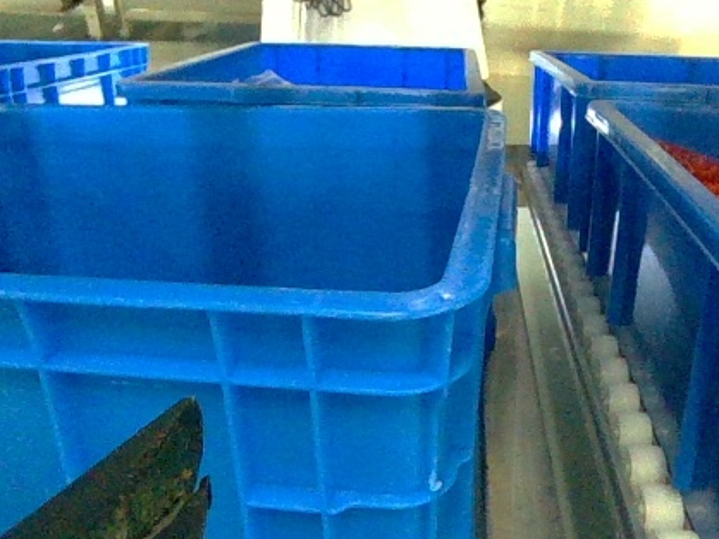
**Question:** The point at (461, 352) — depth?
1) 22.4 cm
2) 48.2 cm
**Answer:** 1

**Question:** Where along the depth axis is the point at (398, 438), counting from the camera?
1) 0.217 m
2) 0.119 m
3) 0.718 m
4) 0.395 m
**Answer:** 1

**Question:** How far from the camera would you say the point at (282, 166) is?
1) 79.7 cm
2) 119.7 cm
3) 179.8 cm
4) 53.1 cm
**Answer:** 4

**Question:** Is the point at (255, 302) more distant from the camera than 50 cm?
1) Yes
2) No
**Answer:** 2

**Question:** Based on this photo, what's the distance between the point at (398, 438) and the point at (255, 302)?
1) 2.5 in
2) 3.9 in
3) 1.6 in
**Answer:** 1

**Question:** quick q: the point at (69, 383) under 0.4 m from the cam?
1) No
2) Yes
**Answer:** 2

